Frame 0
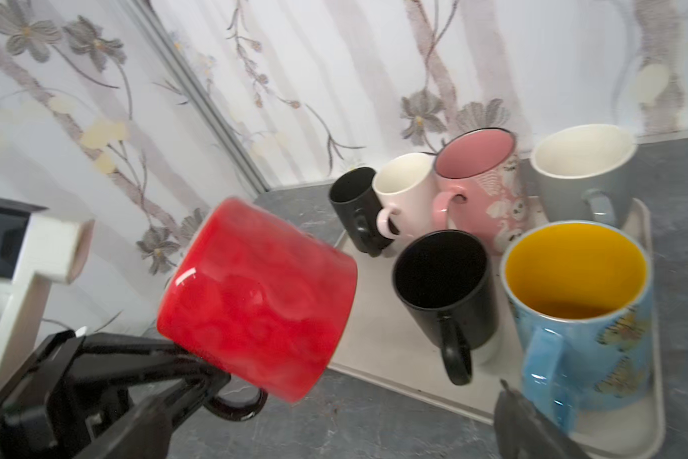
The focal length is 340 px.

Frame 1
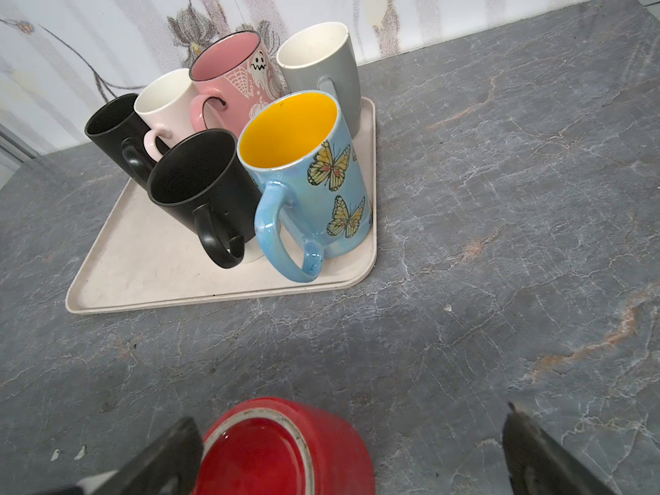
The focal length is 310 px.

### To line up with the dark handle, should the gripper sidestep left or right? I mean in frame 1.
left

